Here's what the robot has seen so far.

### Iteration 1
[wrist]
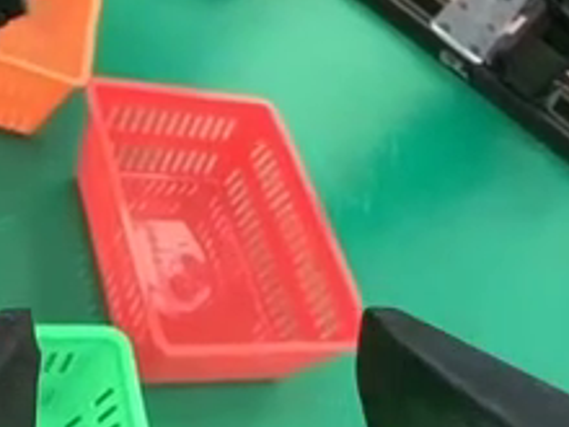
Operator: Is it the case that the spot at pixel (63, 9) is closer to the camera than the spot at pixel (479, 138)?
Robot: yes
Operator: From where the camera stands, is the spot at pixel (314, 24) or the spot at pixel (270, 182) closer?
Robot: The spot at pixel (270, 182), by the look of it.
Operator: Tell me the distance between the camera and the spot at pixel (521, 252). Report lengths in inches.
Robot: Somewhere near 25.0 inches.

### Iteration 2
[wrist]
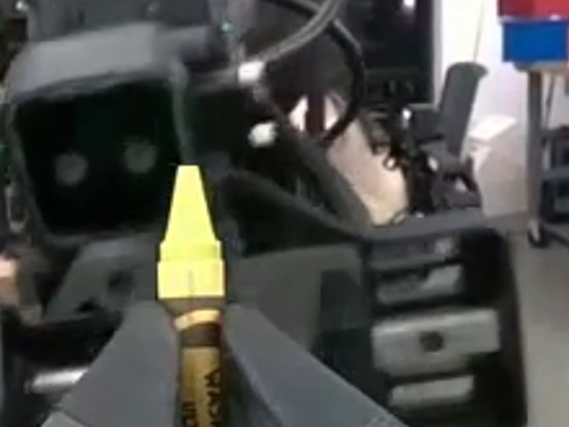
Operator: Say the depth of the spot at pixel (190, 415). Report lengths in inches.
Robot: The depth is 3.6 inches.
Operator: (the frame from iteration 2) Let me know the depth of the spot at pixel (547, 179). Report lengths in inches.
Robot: About 159.8 inches.
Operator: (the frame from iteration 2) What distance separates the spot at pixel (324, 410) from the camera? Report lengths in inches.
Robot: That's 3.1 inches.

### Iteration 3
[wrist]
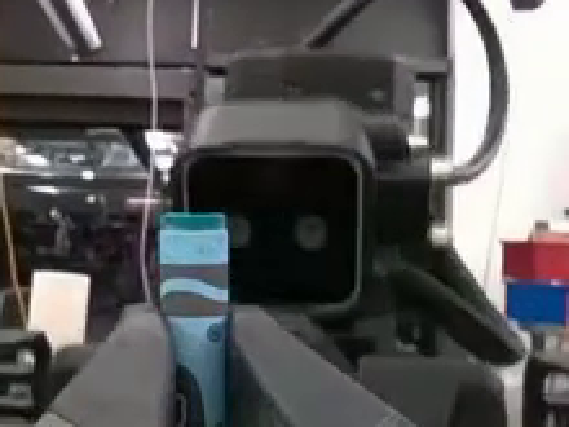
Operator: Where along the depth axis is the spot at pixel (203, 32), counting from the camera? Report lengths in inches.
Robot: It's 160.3 inches away.
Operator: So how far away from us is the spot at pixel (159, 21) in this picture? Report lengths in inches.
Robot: Maybe 157.7 inches.
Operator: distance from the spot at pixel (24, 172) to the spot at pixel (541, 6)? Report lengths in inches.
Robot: It comes to 101.5 inches.
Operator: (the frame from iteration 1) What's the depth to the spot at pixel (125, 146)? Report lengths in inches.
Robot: 17.8 inches or so.
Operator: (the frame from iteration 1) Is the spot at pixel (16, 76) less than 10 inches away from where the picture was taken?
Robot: no
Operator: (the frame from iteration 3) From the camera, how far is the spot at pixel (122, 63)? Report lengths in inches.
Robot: Roughly 154.4 inches.
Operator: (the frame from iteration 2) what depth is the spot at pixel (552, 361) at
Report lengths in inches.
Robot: Roughly 122.6 inches from the viewpoint.
